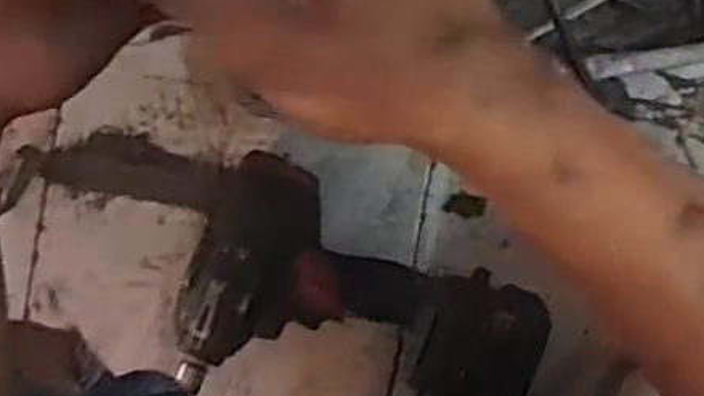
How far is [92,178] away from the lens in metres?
0.782

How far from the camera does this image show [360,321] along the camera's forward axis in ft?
2.352

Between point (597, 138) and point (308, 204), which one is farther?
point (308, 204)

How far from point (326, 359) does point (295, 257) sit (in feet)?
0.301

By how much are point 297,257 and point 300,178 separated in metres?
0.057

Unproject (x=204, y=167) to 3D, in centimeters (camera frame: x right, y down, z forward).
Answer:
(-11.6, -2.4, 76.9)

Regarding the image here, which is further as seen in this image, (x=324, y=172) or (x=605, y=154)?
(x=324, y=172)

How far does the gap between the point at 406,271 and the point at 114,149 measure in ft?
0.844

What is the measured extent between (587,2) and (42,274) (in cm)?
47.5

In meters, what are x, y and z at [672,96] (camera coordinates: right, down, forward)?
(0.242, -0.077, 0.708)

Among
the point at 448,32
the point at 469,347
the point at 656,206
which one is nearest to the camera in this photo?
the point at 448,32

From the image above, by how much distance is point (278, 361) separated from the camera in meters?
0.727

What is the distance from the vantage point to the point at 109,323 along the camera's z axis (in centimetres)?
77.1

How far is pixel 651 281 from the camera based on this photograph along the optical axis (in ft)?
0.939

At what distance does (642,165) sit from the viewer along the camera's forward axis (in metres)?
0.286

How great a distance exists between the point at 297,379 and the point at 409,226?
0.146 m

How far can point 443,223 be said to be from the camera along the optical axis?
29.07 inches

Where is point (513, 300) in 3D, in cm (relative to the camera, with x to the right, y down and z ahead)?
(11.3, 7.2, 65.8)

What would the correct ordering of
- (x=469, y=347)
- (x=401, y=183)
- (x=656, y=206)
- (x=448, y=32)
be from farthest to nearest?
(x=401, y=183)
(x=469, y=347)
(x=656, y=206)
(x=448, y=32)

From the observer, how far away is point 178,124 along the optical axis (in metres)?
0.773

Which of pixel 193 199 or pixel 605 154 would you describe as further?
pixel 193 199

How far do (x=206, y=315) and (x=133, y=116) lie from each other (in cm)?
17.8

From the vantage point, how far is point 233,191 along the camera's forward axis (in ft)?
2.326
